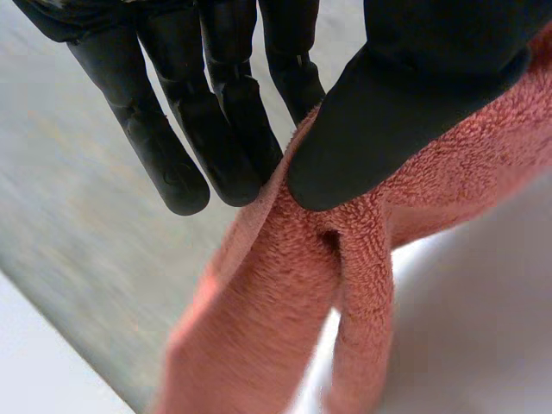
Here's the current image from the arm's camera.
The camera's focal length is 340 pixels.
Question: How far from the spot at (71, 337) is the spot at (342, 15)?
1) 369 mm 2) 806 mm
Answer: 2

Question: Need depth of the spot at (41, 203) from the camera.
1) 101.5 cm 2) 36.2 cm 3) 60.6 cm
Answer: 3

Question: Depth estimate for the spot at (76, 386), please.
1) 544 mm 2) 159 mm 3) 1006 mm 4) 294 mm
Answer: 1

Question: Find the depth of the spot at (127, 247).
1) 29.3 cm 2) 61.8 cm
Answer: 2

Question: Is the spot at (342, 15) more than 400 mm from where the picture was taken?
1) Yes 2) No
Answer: 1

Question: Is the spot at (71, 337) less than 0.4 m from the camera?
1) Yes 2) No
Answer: 2

